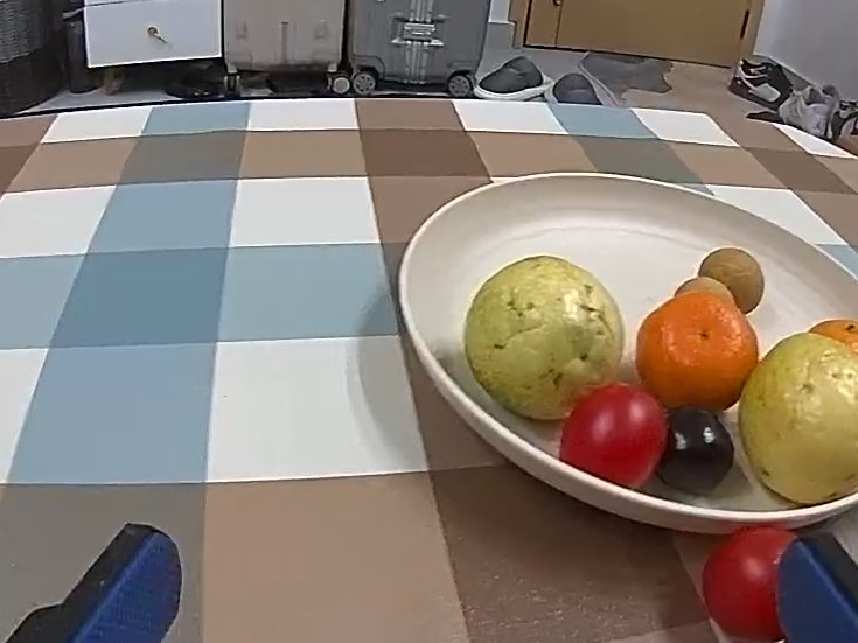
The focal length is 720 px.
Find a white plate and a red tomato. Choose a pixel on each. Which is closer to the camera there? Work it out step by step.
White plate: pixel (643, 237), depth ≈ 32.4 cm
Red tomato: pixel (611, 438), depth ≈ 18.5 cm
Depths: 18.5 < 32.4
Closer: red tomato
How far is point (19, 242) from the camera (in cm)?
27.8
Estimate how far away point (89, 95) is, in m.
1.56
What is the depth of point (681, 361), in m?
0.22
